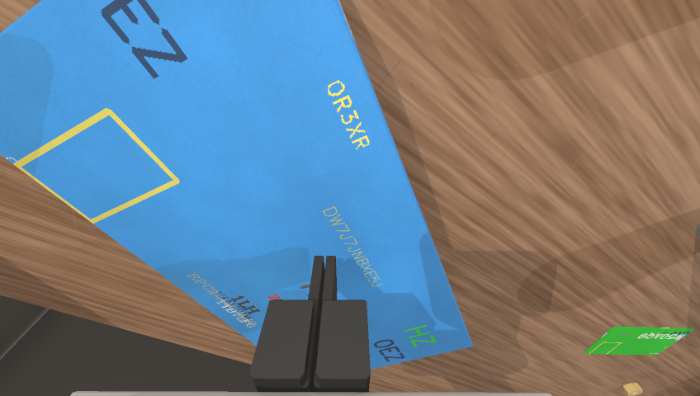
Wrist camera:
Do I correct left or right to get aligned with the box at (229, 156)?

left

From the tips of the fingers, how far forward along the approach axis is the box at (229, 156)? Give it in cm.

0.8 cm

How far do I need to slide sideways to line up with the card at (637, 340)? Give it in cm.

30.9 cm to the right

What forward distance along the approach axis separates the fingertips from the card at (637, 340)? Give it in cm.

7.3 cm

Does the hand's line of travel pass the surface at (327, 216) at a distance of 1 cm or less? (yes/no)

no

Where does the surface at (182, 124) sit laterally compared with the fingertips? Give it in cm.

4.4 cm to the left

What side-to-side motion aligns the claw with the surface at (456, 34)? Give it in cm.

5.8 cm to the right

